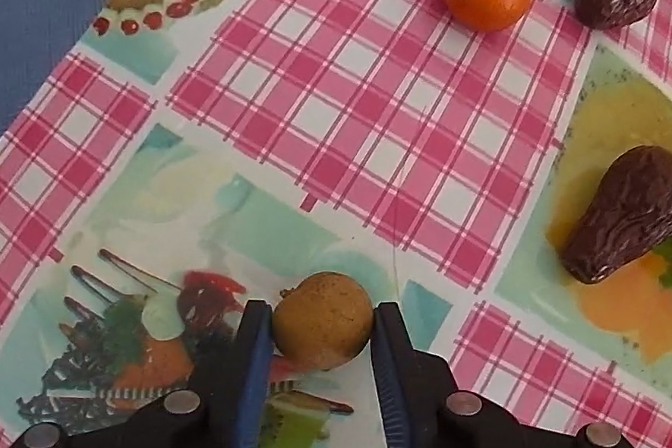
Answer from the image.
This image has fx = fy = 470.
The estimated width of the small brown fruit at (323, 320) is 2.6 cm.
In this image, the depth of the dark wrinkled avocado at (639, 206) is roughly 12.1 cm.
